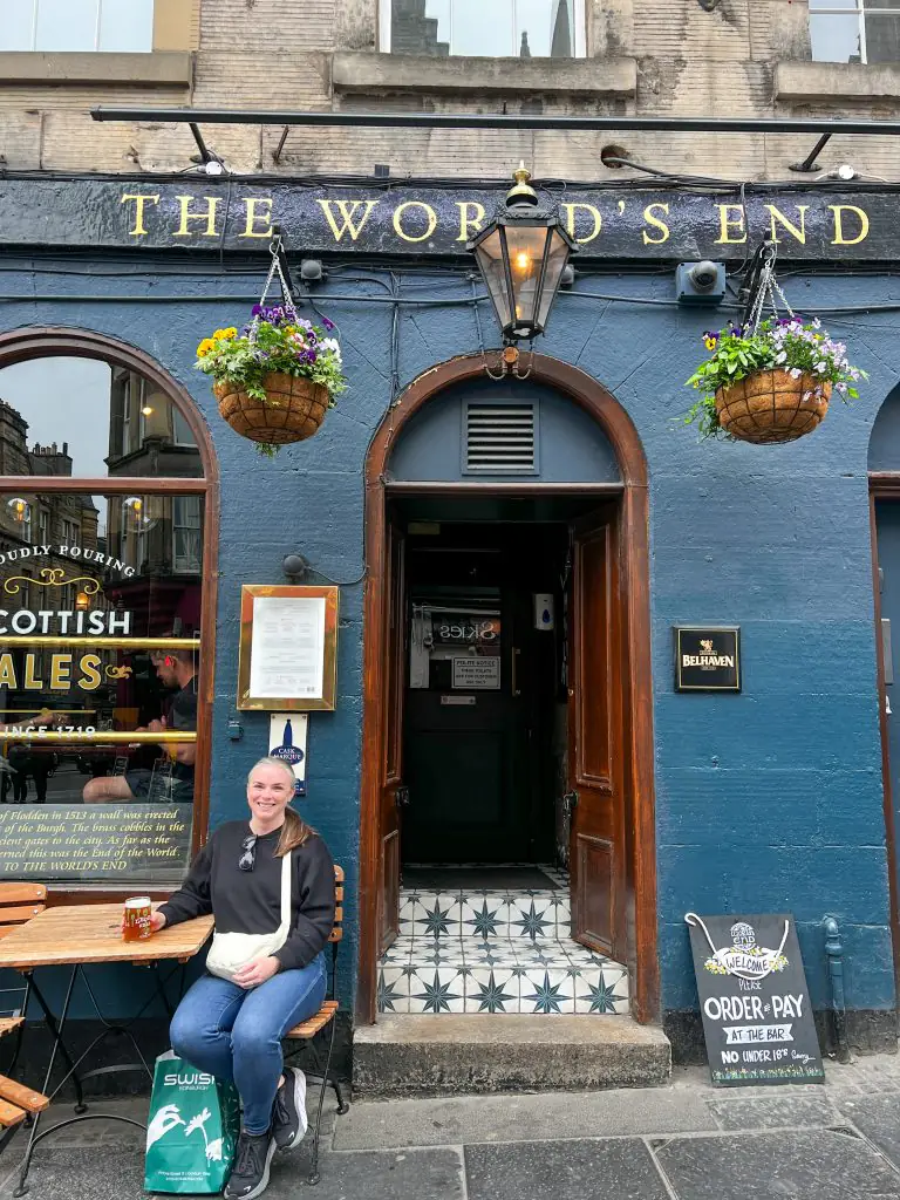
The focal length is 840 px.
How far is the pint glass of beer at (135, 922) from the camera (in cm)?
352.1
